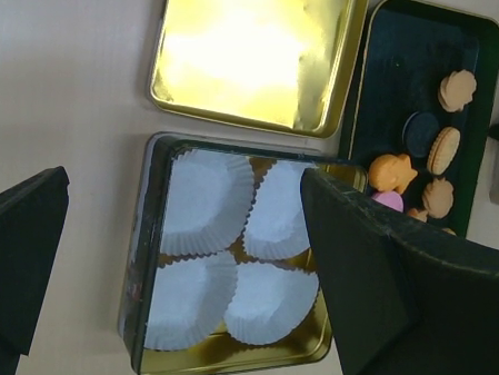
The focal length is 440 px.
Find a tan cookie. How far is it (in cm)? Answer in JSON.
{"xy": [443, 150], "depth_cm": 42.0}
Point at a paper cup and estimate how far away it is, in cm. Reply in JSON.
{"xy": [193, 289], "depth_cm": 34.2}
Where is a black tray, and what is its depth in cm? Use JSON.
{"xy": [416, 41], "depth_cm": 41.4}
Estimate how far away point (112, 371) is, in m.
0.343
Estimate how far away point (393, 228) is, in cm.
8.9
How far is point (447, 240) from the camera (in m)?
0.082
